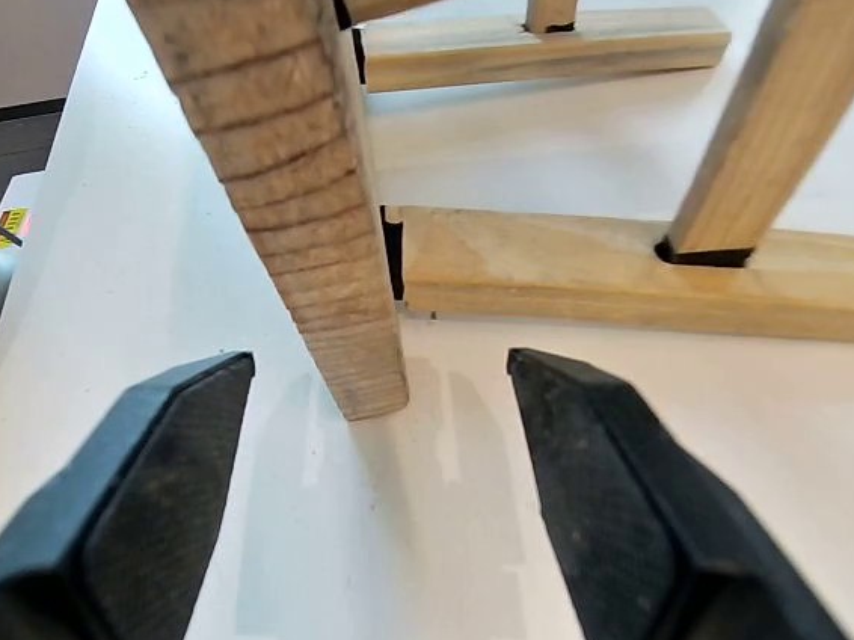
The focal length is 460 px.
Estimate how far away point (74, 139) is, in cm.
25.4
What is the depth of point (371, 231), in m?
0.082
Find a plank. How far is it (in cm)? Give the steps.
Position in the image: (471, 263)
Opposite edges: (640, 325), (647, 221)
Size in pixels = sqrt((647 - 640)^2 + (325 - 221)^2) = 104 px
Real size: about 3.5 cm
Distance from the camera = focal length * real size / size in pixels = 460 * 3.5 / 104 = 15.5 cm
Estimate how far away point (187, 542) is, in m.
0.072
